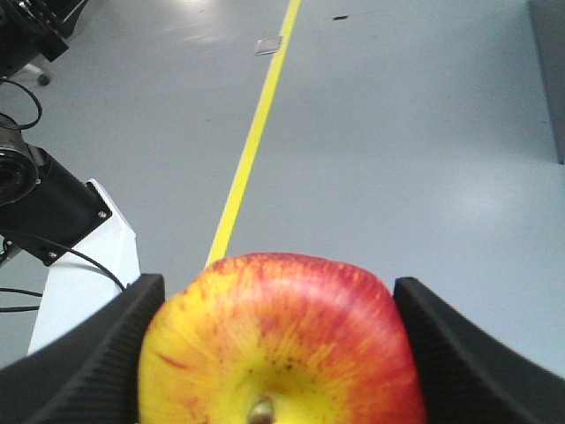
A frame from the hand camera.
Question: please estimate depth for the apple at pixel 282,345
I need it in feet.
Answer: 0.3 feet

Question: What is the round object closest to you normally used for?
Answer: eating

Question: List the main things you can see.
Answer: apple, gripper fingers, grey floor, yellow line, black equipment with cables

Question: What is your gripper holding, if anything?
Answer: My gripper is holding a red and yellow apple.

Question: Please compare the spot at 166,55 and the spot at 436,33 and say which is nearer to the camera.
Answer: the spot at 436,33

